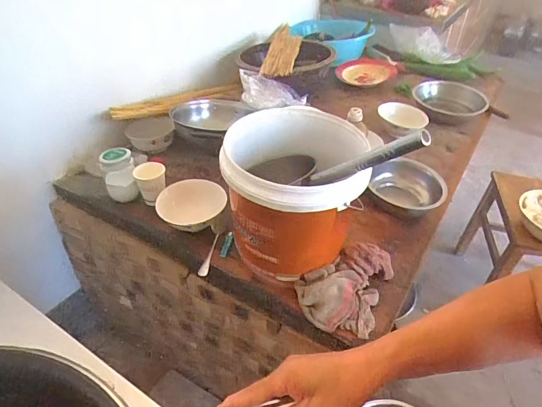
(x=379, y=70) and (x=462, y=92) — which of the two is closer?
(x=462, y=92)

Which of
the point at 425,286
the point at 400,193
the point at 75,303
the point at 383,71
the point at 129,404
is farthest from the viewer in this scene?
the point at 425,286

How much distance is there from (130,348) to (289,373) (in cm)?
116.7

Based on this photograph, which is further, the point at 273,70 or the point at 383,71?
the point at 383,71

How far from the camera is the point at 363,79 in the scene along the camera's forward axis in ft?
5.054

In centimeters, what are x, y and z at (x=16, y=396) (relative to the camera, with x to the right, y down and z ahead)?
(-36.8, 27.9, 58.1)

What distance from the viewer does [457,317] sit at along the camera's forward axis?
0.384 metres

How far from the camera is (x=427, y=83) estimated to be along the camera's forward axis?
1.314 meters

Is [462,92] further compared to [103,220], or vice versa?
[462,92]

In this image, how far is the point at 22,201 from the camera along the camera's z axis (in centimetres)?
111.2

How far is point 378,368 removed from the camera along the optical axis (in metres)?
0.353

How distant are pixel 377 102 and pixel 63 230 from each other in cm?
110.3

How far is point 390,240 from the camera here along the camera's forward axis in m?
0.932

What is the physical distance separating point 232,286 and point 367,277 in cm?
27.3

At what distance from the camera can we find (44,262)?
3.984ft

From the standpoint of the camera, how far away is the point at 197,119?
1.218m

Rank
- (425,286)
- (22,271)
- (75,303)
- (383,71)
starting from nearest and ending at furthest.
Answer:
(22,271) → (75,303) → (383,71) → (425,286)

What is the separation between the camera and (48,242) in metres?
1.186

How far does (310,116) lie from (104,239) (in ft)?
2.204

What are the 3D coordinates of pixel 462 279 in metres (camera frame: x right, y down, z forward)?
(0.787, 0.312, 1.650)

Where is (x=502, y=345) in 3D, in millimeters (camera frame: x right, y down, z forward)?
(216, 133, 375)

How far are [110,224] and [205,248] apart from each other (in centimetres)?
30.0

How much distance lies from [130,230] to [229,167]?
477 millimetres
